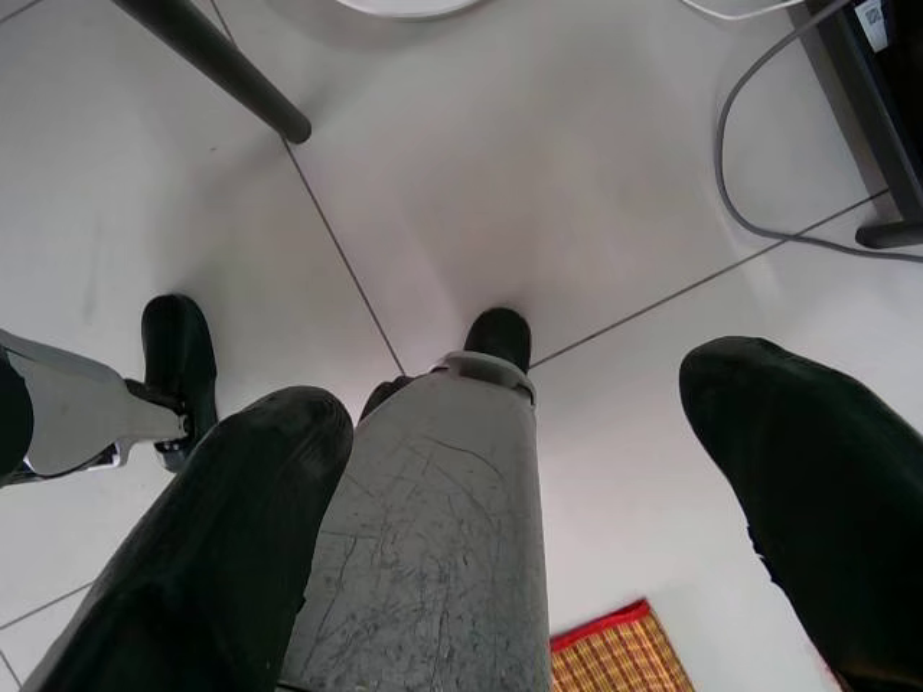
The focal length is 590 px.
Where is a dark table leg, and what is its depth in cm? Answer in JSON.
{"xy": [270, 111], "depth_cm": 52.3}
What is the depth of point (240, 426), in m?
0.077
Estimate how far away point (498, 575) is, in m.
0.125
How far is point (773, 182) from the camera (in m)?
0.588
